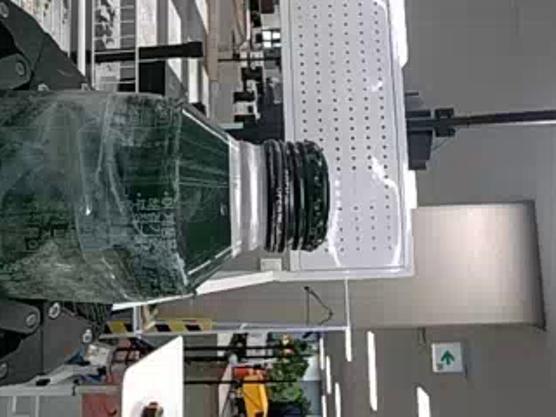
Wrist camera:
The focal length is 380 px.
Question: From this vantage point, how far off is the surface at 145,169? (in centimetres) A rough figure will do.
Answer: 9 cm.

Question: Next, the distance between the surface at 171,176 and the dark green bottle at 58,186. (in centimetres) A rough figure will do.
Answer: 3 cm.

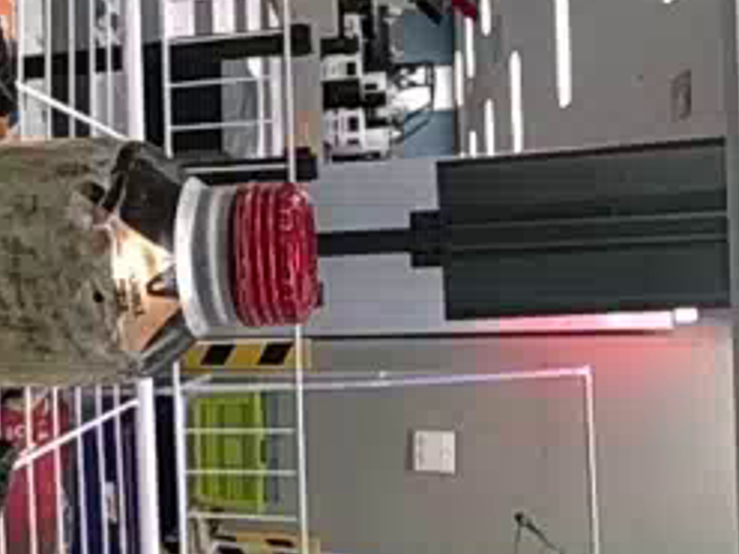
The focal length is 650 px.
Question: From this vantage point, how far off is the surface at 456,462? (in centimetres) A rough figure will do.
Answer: 197 cm.

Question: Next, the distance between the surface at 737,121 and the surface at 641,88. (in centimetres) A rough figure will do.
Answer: 441 cm.

